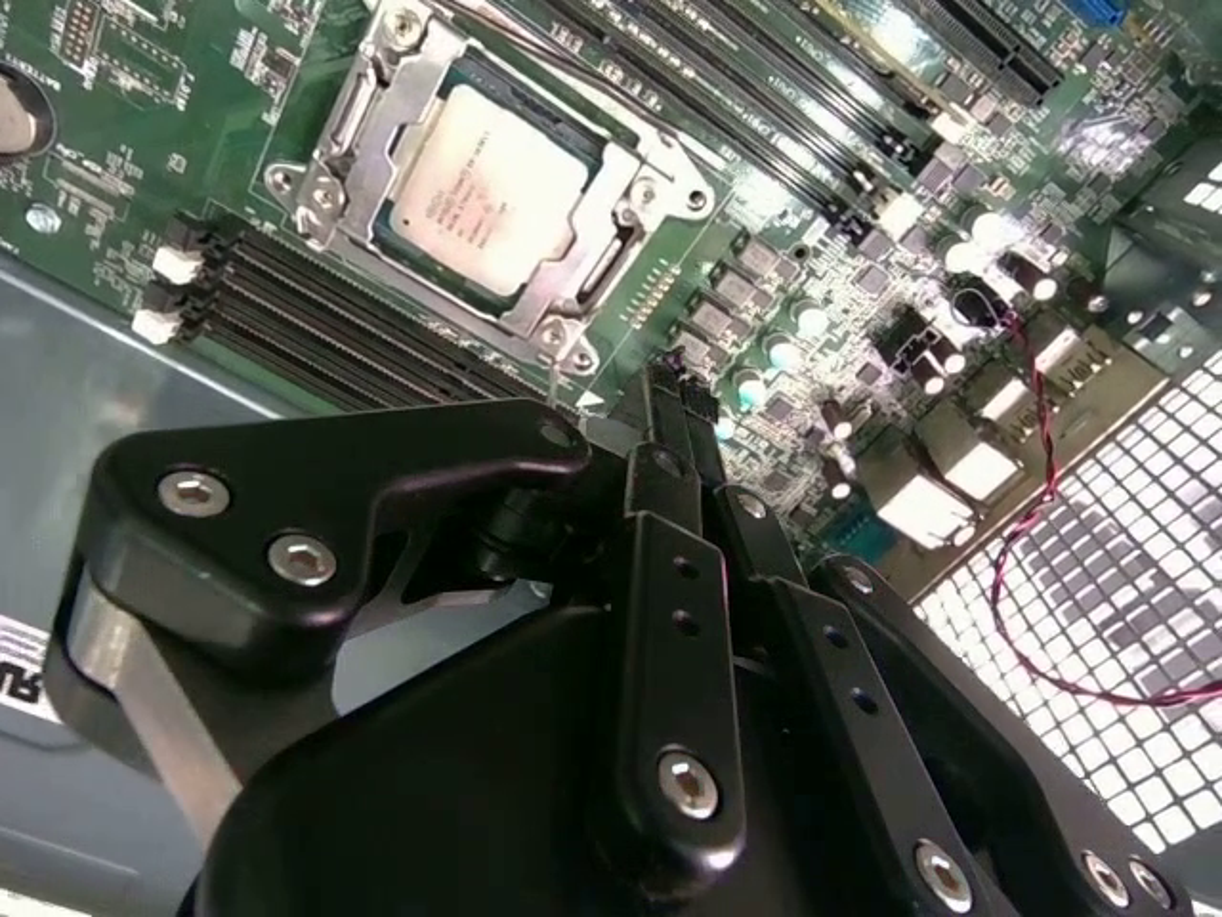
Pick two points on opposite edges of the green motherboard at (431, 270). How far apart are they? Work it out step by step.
Physical size ≈ 29.8 cm
Opposite edges: (42, 270), (1102, 270)
Apparent size = 1102 - 42 = 1060 px
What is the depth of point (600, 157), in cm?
19.0
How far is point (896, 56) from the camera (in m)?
0.179
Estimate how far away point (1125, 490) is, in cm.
18.0
